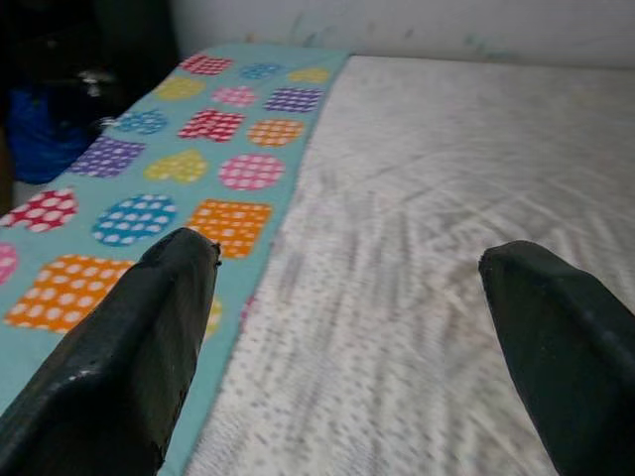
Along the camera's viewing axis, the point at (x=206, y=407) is 448 mm out.
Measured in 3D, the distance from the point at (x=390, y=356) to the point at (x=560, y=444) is 435 mm.
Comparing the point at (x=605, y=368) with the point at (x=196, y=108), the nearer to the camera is the point at (x=605, y=368).
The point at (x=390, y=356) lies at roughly 493 mm from the camera.
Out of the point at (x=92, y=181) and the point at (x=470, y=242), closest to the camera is the point at (x=470, y=242).
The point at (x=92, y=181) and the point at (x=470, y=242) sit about 706 mm from each other.
